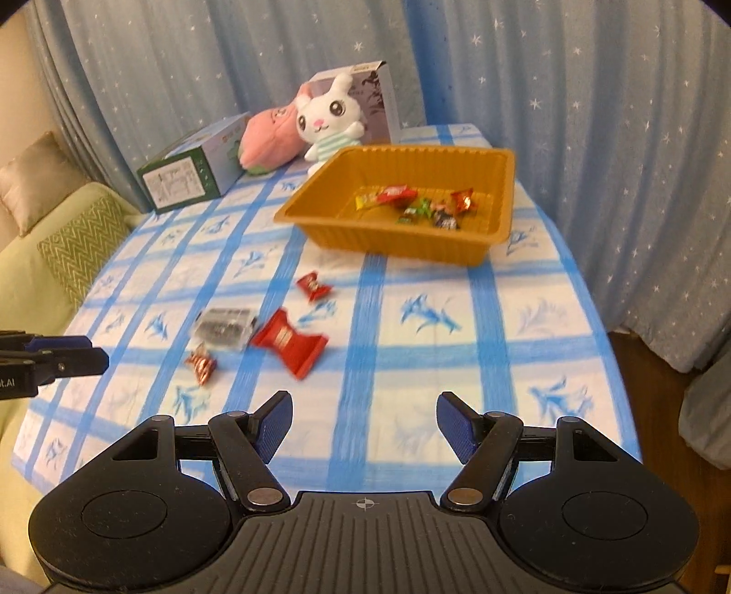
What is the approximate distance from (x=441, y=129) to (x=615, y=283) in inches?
28.18

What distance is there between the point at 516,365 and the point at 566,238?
700 mm

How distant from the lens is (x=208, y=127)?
0.718 m

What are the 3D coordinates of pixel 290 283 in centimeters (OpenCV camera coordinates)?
(-9.2, -4.1, 41.5)

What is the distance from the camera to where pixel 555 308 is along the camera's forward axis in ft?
1.009

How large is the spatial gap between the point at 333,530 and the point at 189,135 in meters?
0.936

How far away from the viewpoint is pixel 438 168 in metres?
0.464

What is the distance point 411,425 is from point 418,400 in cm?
2.3

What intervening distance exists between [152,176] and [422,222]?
0.609 meters

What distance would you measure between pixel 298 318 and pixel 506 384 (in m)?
0.225

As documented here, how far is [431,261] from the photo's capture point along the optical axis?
38.8cm

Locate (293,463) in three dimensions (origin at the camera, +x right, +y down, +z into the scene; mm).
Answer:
(-58, 121, 259)

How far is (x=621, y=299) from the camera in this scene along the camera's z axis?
0.912m

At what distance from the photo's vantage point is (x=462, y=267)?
37.3cm

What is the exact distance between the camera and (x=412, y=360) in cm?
30.6

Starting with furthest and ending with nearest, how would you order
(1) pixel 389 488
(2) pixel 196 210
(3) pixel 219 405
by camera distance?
(2) pixel 196 210 > (3) pixel 219 405 > (1) pixel 389 488

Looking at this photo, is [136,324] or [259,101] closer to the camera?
[136,324]

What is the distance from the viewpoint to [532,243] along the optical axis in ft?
1.240

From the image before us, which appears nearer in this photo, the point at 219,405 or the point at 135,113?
the point at 219,405

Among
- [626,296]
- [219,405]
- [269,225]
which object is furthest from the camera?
[626,296]

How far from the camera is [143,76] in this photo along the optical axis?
80.8 cm

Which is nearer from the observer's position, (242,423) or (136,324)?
(242,423)

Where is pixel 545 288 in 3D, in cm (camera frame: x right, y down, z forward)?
(19.2, -3.0, 32.8)
